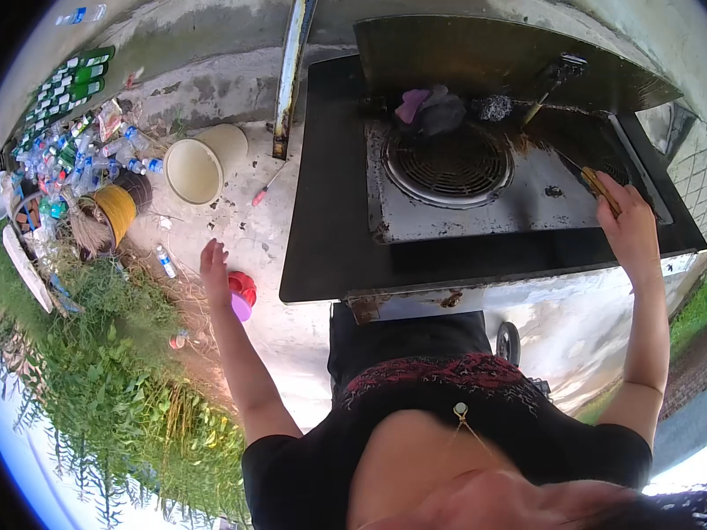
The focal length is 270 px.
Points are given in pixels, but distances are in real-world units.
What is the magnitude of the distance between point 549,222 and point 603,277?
132 mm

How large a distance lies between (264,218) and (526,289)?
1.130 m

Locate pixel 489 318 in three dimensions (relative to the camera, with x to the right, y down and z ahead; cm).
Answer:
(85.3, 33.7, 154.6)

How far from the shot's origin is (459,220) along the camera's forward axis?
1.275ft

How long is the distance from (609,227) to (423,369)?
0.268 meters

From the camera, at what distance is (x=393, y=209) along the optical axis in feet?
1.364

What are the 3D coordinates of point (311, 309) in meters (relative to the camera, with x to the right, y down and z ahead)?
(-0.252, 0.265, 1.590)

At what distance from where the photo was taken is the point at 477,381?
0.779ft

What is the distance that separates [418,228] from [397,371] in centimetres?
21.7

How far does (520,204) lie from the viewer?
37.8 centimetres

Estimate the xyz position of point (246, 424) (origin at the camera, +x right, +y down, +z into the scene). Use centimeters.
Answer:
(-15.3, 21.9, 30.9)

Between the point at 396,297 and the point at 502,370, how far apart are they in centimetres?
14.8

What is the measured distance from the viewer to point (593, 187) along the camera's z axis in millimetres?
228

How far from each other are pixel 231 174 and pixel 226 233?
1.048ft

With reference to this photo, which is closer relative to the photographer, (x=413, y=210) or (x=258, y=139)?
(x=413, y=210)

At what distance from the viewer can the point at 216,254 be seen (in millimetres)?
450

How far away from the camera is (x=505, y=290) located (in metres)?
0.293

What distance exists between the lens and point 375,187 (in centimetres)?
42.7

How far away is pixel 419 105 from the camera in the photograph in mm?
392

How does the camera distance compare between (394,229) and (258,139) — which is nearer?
(394,229)
